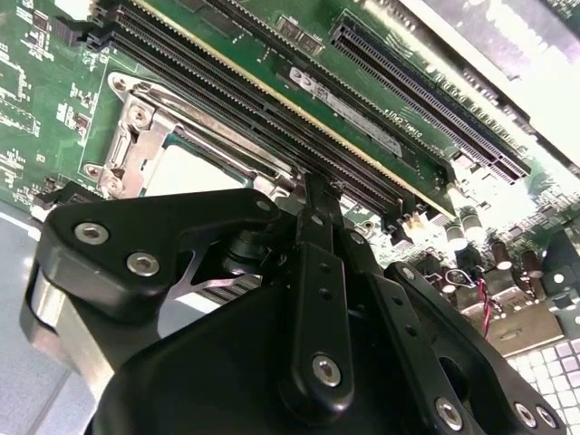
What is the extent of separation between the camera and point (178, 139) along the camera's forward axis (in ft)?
0.496

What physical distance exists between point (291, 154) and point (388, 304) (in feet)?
0.264

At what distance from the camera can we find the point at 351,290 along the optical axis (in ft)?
0.341

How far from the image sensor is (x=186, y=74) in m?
0.133

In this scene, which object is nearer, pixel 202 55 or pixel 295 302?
pixel 295 302

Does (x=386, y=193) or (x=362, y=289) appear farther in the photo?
(x=386, y=193)

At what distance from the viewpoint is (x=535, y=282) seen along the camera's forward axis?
173 mm

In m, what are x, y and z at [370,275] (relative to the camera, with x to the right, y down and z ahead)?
(0.023, 0.017, 0.100)

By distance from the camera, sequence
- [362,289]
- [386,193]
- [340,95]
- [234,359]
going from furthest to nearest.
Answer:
[386,193] → [340,95] → [362,289] → [234,359]

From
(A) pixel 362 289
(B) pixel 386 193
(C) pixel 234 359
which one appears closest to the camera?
(C) pixel 234 359

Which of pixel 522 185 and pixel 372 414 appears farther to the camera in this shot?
pixel 522 185

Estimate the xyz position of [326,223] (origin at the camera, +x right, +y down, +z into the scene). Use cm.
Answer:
(1.3, 0.3, 12.0)

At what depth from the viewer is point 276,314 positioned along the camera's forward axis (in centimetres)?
7.9

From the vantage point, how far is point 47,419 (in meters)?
0.166

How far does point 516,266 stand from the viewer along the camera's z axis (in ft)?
0.571

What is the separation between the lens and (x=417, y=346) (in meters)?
0.078

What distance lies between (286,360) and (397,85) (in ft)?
0.309

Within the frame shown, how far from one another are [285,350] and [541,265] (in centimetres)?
16.0

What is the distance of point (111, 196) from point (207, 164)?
63mm

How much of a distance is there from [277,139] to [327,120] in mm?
39

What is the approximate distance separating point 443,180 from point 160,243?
10.6 centimetres

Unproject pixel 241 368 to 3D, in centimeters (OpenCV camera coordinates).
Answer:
(-0.8, 2.7, 6.4)

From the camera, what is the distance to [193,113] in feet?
0.478
